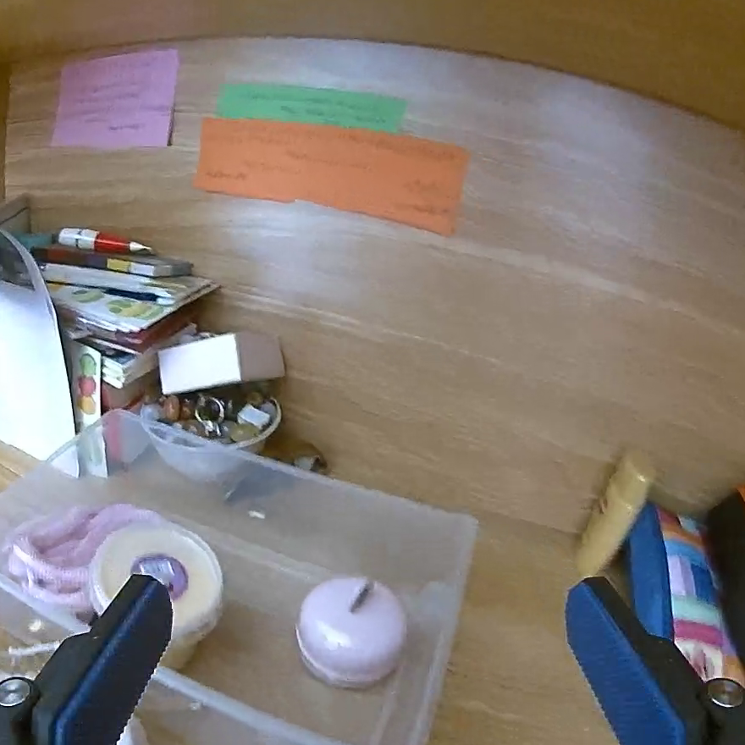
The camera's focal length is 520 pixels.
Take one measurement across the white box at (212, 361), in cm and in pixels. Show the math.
True size ≈ 9.5 cm
Edges: (159, 370), (280, 351)
Size in the image = √((280 − 159)² + (370 − 351)²) = 122 px
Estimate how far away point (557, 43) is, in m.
0.21
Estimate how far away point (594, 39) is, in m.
0.19
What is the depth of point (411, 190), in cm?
32.7
